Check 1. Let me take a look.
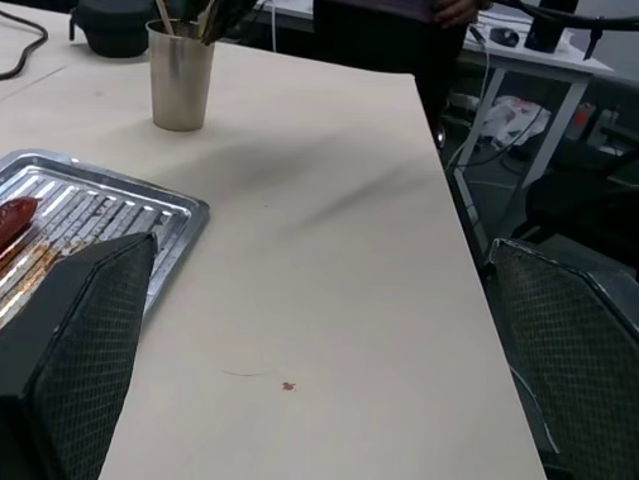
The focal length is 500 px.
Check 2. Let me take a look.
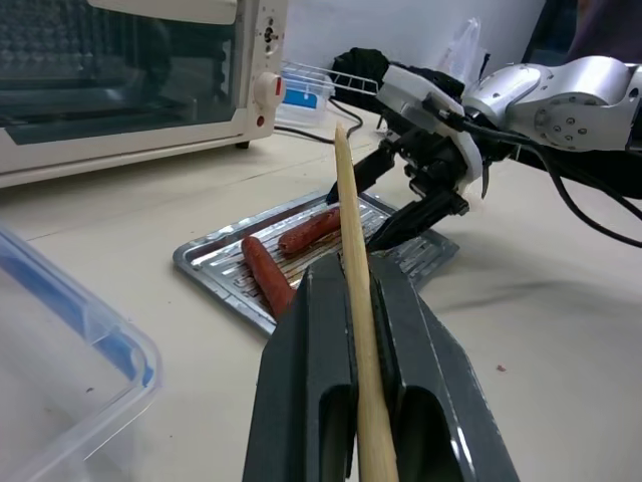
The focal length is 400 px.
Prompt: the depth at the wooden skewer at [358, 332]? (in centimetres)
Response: 7.0 cm

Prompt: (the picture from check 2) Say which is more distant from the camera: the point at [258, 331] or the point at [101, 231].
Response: the point at [101, 231]

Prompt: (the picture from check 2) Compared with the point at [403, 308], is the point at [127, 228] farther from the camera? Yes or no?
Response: yes

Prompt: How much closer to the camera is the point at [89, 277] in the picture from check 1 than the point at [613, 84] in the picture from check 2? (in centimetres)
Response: 22.1 cm

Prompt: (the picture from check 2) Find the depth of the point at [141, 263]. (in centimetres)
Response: 26.7 cm

